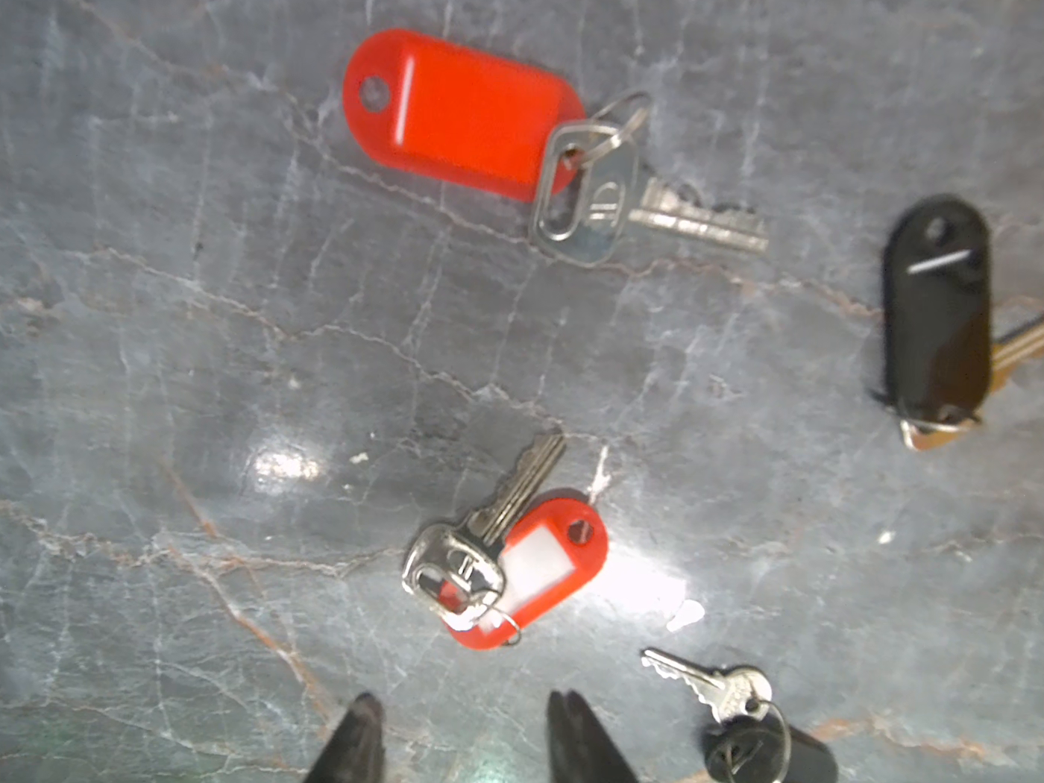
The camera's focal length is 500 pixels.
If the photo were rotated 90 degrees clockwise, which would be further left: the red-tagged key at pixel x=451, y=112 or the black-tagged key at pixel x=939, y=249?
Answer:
the black-tagged key
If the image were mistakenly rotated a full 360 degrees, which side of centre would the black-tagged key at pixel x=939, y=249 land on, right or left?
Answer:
right
